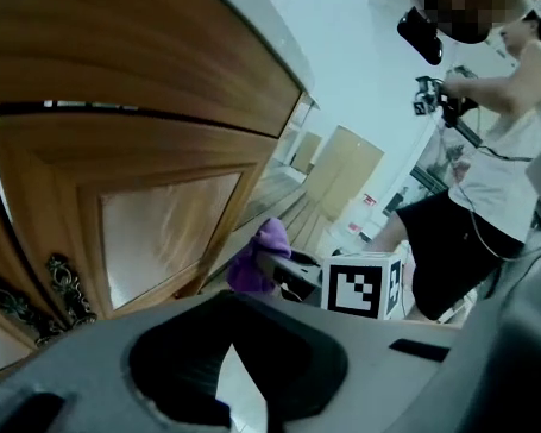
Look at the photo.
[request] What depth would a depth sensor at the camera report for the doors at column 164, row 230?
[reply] By my estimate, the doors at column 164, row 230 are 0.153 m from the camera.
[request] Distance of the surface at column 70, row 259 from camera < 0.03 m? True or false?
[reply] false
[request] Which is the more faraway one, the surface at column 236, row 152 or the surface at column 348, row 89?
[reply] Of the pair the surface at column 236, row 152 and the surface at column 348, row 89, the one farther out is the surface at column 348, row 89.
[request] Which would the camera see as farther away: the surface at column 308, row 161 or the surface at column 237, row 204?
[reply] From the camera's viewpoint, the farther of the surface at column 308, row 161 and the surface at column 237, row 204 is the surface at column 308, row 161.
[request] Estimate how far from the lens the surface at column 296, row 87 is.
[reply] Relative to the camera, the surface at column 296, row 87 sits at a depth of 0.198 m.
